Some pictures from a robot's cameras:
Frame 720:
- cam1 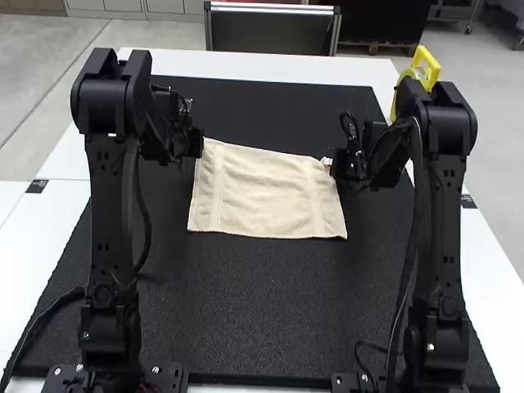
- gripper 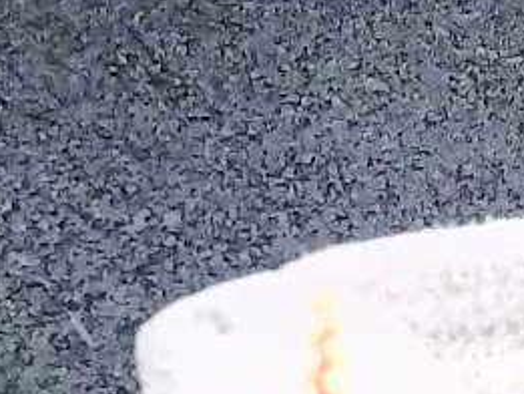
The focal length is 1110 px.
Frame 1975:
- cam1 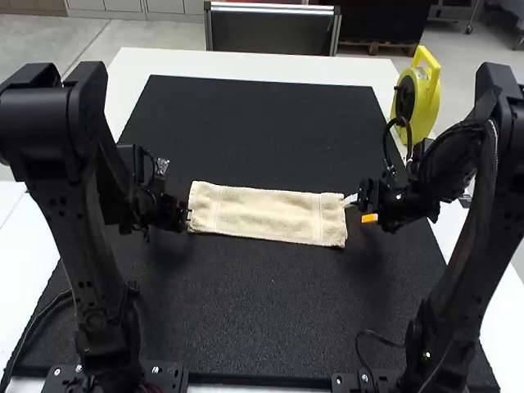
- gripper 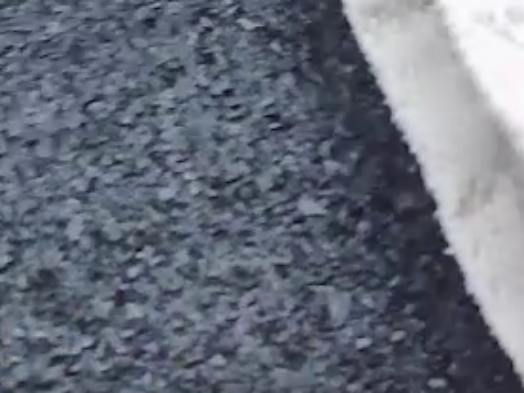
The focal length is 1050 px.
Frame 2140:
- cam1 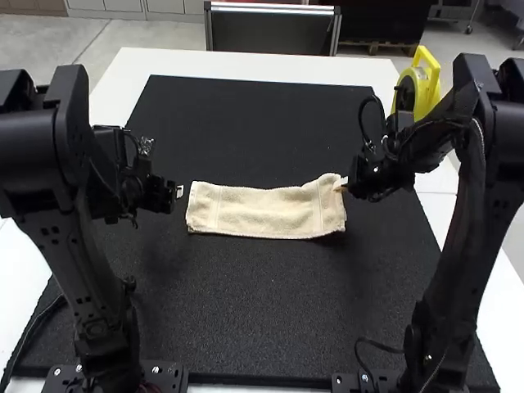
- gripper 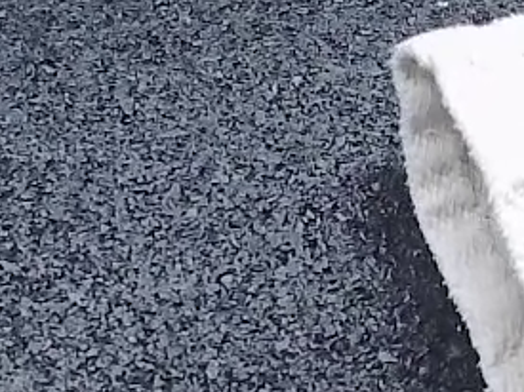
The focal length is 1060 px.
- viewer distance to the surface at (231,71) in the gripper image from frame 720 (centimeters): 18.8
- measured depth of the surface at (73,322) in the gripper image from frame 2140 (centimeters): 19.0
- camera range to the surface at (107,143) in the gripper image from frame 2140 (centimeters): 20.9
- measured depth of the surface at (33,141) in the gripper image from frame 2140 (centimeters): 20.8
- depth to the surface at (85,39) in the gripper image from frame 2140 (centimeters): 22.1
